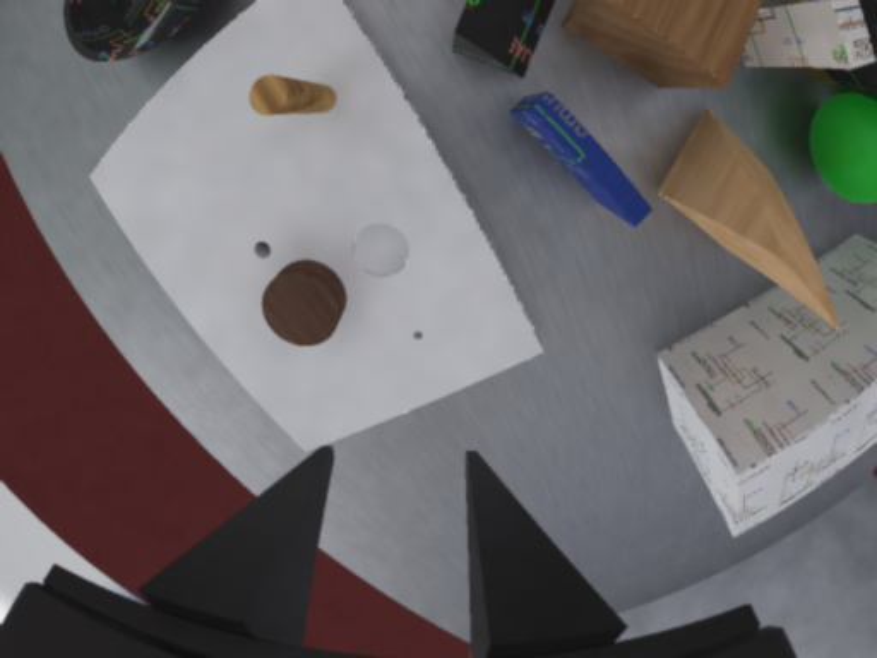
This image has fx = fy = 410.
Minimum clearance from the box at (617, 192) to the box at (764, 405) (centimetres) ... 9.4 centimetres
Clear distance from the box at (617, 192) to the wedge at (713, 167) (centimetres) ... 2.4 centimetres
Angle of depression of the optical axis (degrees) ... 60°
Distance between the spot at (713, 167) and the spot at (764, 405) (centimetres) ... 10.5 centimetres
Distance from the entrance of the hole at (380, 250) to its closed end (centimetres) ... 0.4 centimetres
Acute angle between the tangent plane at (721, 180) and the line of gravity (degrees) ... 0°
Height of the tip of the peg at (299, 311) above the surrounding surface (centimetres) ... 1.5 centimetres
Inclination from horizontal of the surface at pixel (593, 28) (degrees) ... 90°
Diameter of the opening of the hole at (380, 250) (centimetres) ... 2.4 centimetres
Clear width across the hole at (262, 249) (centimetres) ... 0.8 centimetres
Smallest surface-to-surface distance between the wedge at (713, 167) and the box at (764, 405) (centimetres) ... 4.0 centimetres
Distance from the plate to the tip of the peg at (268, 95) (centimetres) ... 5.3 centimetres
